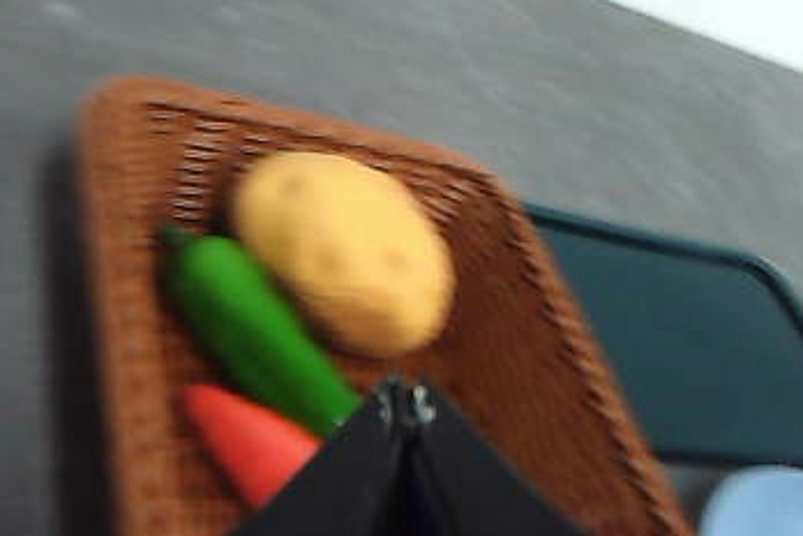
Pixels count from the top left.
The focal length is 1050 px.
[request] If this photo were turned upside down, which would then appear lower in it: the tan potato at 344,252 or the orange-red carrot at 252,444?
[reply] the tan potato
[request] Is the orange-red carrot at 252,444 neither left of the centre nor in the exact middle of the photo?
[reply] no
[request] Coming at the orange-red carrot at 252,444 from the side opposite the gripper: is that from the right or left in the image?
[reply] left
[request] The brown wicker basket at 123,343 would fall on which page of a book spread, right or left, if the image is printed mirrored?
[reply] right
